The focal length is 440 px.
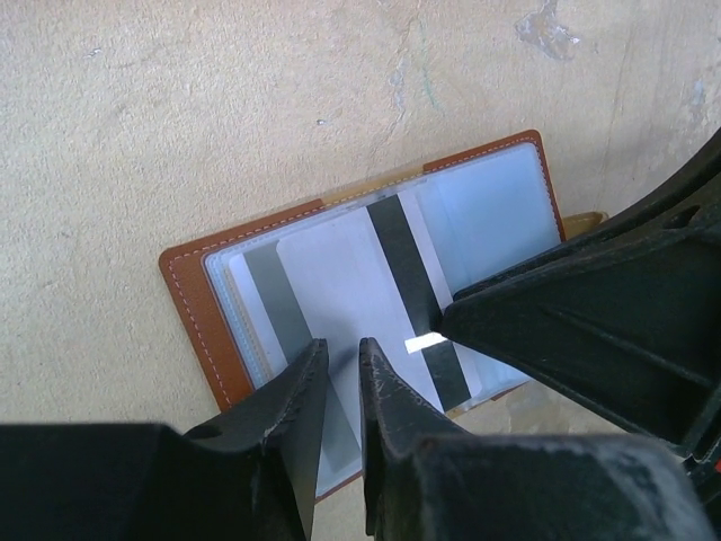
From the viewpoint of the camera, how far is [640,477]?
31mm

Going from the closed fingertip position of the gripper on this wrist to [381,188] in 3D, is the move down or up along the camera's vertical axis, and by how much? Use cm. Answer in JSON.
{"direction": "up", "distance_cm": 5.7}

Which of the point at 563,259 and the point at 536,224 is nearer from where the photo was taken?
the point at 563,259

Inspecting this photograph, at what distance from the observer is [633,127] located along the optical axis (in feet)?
0.728

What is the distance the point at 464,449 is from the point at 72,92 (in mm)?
149

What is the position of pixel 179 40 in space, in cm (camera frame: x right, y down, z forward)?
(-5.9, -7.4, 13.8)

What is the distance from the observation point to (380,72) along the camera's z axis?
166 millimetres

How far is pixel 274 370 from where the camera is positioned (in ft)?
0.483

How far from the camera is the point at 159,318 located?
14.1 cm

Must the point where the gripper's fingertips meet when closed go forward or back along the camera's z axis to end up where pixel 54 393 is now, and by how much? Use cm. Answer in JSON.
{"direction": "back", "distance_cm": 1.8}

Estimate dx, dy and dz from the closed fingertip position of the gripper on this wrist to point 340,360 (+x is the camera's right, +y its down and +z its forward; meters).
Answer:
(-0.001, 0.005, 0.006)

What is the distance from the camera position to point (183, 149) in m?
0.140

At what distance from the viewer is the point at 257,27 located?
0.147 meters

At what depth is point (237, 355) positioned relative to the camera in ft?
0.475

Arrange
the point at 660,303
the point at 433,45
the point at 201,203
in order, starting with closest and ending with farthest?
the point at 660,303
the point at 201,203
the point at 433,45

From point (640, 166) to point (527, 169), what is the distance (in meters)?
0.090

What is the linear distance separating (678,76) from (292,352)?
0.819 feet

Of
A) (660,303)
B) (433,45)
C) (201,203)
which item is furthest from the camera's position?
(433,45)

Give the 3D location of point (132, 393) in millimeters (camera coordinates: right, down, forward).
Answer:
(-75, 38, 139)

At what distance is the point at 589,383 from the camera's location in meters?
0.140

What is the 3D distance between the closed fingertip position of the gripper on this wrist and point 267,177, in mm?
64

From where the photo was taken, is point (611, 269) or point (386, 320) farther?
point (386, 320)

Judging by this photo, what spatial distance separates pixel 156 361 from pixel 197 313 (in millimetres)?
20

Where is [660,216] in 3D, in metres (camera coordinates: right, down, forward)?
(0.083, -0.016, 0.122)

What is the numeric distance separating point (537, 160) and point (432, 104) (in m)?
0.051

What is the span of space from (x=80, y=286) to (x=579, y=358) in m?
0.157

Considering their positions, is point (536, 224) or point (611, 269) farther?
point (536, 224)
